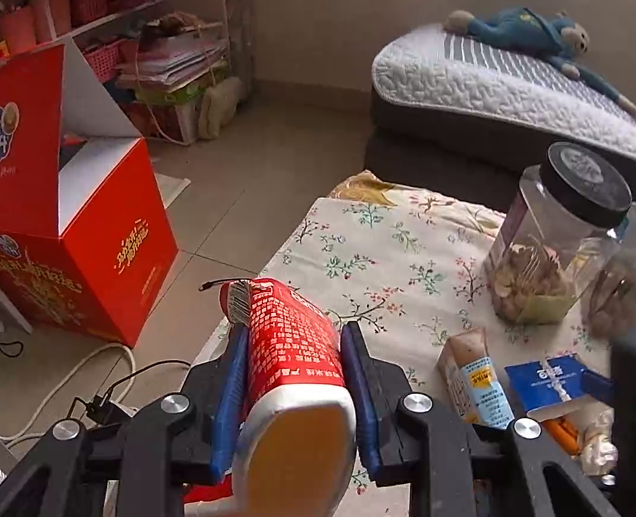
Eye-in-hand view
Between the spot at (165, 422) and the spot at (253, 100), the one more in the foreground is the spot at (165, 422).
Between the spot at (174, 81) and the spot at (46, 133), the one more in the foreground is the spot at (46, 133).
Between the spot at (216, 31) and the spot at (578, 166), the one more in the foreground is the spot at (578, 166).
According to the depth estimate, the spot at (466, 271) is 37.8 centimetres from the camera.
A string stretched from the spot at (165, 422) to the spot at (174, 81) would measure 98.7 centimetres.
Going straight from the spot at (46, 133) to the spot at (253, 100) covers 99.0 centimetres.
